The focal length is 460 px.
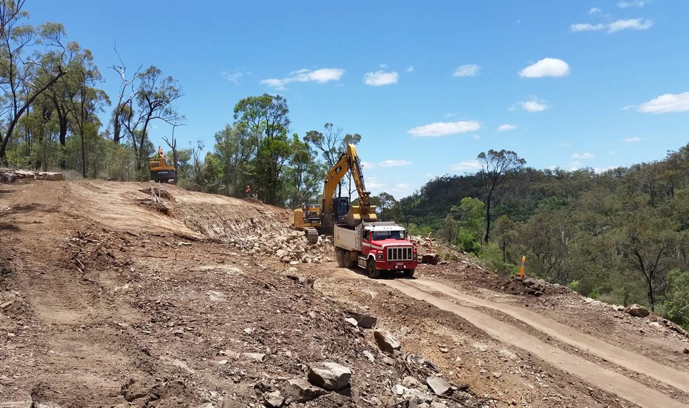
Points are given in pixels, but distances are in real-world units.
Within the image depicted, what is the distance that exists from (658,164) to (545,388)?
8356 cm

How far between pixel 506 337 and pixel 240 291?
7096 millimetres

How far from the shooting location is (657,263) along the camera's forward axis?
37.5 meters

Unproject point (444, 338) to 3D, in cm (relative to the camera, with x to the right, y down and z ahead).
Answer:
(257, 344, 1180)

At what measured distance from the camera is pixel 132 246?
12.2m

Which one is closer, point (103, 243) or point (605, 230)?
point (103, 243)

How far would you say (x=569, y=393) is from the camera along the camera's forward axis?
30.9ft

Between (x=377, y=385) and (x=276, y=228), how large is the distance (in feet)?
85.1

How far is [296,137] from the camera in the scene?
51062 mm

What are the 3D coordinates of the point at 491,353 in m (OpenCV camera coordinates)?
(3.51, 3.56, 10.98)

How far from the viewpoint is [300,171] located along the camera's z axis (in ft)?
176

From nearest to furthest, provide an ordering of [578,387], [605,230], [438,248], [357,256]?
[578,387] < [357,256] < [438,248] < [605,230]

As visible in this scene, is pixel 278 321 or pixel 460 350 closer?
pixel 278 321

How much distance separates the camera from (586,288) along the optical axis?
39250 mm

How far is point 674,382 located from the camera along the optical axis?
9.90m

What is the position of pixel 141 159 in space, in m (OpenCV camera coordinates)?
(-18.58, -4.05, 42.12)

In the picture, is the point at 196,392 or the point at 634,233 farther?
the point at 634,233

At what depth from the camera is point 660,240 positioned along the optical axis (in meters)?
37.7

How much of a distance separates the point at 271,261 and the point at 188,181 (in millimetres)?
29223

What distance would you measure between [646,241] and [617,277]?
3.86 m

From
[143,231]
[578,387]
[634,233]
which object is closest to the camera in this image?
[578,387]

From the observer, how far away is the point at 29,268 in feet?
28.9

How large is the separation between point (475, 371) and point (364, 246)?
31.5 ft
